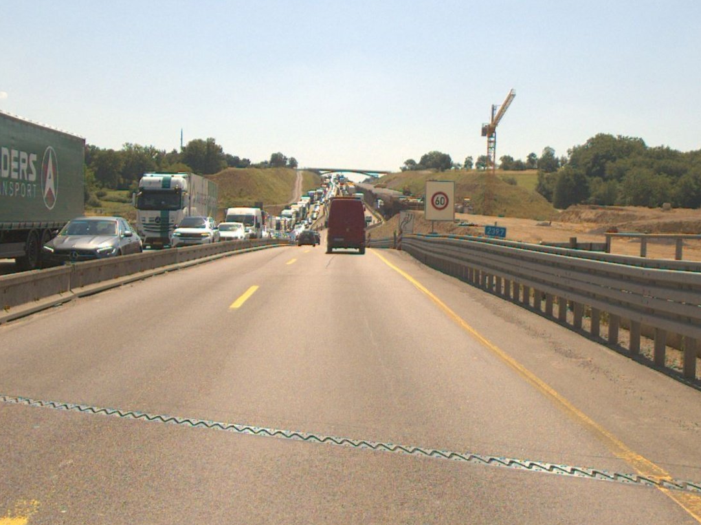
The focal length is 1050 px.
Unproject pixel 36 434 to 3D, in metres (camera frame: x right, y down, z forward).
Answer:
(-2.17, 1.14, 7.30)

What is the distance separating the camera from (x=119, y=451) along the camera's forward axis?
268 inches

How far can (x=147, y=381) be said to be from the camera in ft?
32.3

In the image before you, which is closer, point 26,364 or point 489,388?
point 489,388

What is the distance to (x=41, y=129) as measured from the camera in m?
29.0

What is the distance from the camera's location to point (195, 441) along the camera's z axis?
23.6 feet

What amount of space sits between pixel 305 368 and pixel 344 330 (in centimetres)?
377

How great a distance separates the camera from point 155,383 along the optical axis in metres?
9.64

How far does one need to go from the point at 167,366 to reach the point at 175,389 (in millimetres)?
1353

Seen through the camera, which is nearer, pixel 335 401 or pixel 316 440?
pixel 316 440

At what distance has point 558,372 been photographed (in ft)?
35.8

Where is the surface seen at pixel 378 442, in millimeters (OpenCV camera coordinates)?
(192, 1175, 7232)

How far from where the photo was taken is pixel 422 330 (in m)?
15.0

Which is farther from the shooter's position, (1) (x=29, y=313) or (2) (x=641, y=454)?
(1) (x=29, y=313)

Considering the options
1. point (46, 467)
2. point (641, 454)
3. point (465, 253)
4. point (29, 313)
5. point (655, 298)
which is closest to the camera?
point (46, 467)

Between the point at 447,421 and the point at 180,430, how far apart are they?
2019mm

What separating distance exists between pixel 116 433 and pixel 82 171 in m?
27.8

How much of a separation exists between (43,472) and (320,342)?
704 cm

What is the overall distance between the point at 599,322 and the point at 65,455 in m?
12.1

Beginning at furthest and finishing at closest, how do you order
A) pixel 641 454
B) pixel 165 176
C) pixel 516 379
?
pixel 165 176
pixel 516 379
pixel 641 454

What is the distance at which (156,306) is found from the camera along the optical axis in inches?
686

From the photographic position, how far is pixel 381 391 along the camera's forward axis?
9397mm

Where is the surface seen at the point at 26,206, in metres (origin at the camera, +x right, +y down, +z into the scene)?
(-8.59, -1.41, 27.63)
